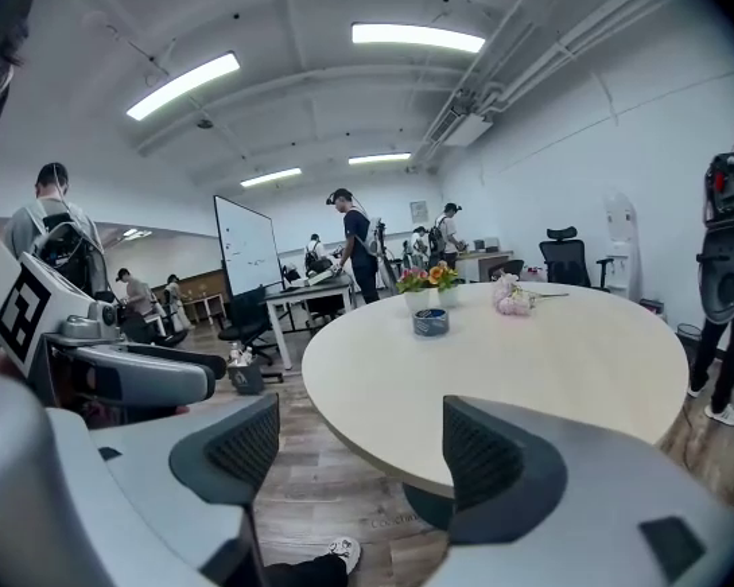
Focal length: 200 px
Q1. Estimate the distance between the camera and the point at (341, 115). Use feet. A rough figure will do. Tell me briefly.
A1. 10 feet.

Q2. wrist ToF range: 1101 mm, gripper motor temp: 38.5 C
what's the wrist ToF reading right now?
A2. The wrist ToF reads 1101 mm.

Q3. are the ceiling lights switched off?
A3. No, they're on.

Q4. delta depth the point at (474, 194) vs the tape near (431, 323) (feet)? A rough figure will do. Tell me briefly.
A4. Around 11 feet, I think.

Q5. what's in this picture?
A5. A gripper's view of a bright white-walled workspace with a round table holding flowers and a roll of tape, and several people wearing backpack-style gear working in the background.

